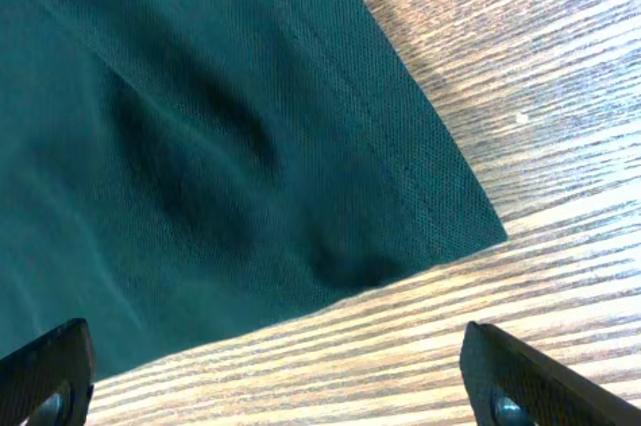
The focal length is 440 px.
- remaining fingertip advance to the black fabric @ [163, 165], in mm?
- 64 mm
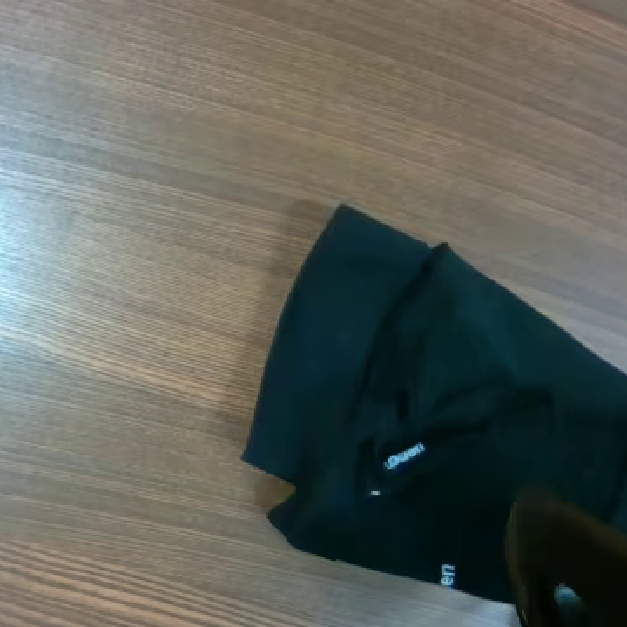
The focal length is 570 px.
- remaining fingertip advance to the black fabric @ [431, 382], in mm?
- 245 mm
